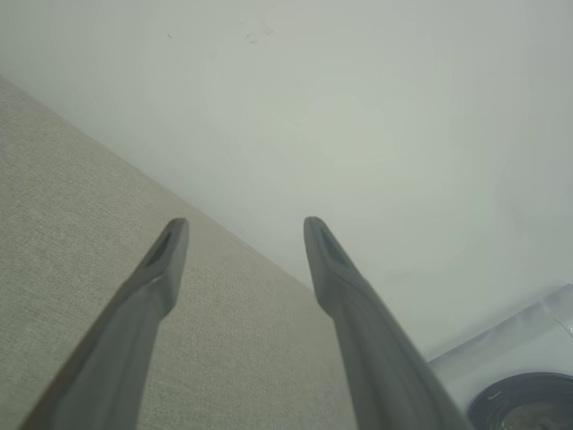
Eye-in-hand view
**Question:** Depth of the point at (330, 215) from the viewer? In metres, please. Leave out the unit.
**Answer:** 0.722

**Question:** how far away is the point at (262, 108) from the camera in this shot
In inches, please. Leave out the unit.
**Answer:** 22.0

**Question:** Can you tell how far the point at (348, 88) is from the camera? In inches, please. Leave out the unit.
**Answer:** 22.5

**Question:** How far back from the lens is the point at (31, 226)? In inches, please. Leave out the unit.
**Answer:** 8.5

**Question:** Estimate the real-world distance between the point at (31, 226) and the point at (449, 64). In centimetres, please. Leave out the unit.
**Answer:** 71.5

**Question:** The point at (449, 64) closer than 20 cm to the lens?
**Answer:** nope

